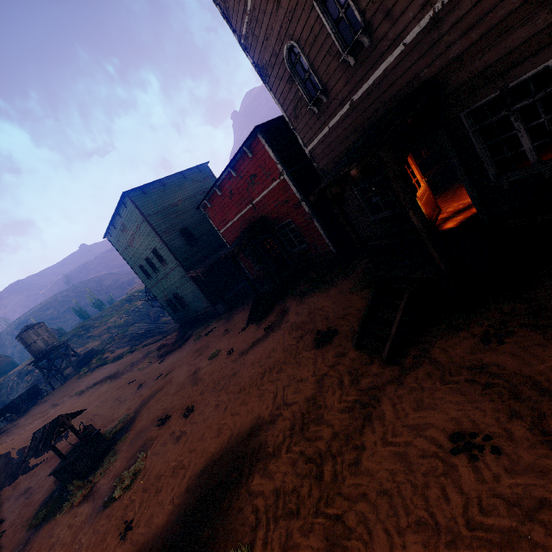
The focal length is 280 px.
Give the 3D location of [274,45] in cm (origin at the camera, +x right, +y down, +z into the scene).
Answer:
(-4, -670, 802)

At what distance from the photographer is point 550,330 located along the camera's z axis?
13.9 ft

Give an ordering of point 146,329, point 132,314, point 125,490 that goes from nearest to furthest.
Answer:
point 125,490
point 146,329
point 132,314

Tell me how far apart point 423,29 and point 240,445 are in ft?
29.7

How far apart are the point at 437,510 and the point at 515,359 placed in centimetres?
249

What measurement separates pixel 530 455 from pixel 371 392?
2472 millimetres

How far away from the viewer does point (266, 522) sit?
435 cm

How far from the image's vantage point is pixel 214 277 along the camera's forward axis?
21969 mm

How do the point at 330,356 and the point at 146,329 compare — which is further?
the point at 146,329

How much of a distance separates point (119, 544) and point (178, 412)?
4.22 m

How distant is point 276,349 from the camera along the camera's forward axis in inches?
381

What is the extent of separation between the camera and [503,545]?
2670 mm

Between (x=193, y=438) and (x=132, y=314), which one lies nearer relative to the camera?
(x=193, y=438)

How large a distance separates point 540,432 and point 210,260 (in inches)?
757

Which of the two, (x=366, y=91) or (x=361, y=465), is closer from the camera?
(x=361, y=465)

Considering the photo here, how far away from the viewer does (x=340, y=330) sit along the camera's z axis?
317 inches

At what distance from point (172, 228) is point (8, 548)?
682 inches

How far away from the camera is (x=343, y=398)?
5.64 m

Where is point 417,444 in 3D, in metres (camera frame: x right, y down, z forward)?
(2.02, 2.42, 3.96)

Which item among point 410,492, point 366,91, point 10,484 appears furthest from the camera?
point 10,484

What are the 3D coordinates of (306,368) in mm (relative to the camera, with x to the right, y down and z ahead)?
(822, 2491, 7414)

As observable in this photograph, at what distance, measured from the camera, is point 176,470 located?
23.2 ft

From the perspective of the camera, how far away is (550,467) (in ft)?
9.62
